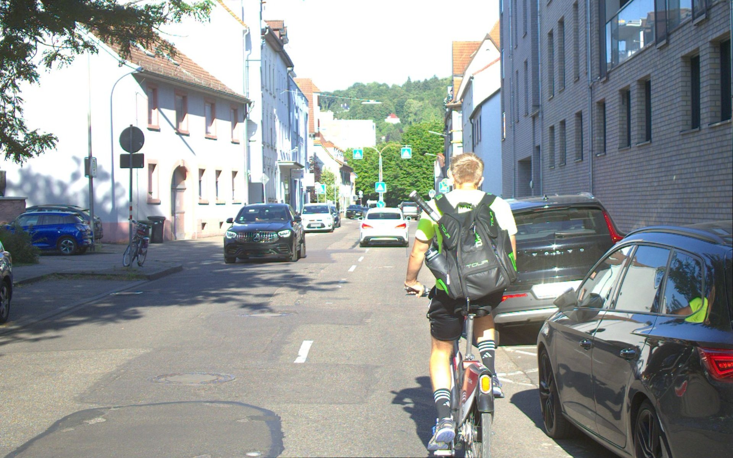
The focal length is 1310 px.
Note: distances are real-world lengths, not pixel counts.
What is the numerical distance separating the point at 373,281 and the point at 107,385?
47.8 feet

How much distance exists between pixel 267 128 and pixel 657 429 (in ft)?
205

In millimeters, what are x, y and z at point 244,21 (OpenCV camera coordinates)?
(-6033, -10175, 65987)

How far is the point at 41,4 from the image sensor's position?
1778 cm

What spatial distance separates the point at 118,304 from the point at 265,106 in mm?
47509

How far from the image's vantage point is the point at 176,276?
29020 millimetres

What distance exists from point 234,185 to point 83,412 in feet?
173

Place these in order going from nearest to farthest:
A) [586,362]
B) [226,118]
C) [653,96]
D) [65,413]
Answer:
[586,362] < [65,413] < [653,96] < [226,118]

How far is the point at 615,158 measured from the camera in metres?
29.7

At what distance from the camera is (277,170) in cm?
7629

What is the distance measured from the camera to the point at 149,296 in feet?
75.3

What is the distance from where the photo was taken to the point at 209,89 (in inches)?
2310

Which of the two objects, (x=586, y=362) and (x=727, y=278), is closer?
(x=727, y=278)

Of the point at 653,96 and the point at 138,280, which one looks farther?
the point at 138,280

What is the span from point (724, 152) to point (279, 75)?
196ft

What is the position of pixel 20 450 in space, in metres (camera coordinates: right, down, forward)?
(-2.24, 1.47, 8.53)

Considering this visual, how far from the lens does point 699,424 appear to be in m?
5.72

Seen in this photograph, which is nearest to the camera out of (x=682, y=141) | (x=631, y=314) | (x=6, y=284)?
(x=631, y=314)

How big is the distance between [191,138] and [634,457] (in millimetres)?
50448

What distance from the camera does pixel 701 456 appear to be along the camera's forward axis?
5673mm

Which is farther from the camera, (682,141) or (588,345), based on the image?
(682,141)

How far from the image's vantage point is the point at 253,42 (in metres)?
65.9

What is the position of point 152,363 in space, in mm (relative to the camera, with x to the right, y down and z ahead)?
(-2098, 1367, 12965)
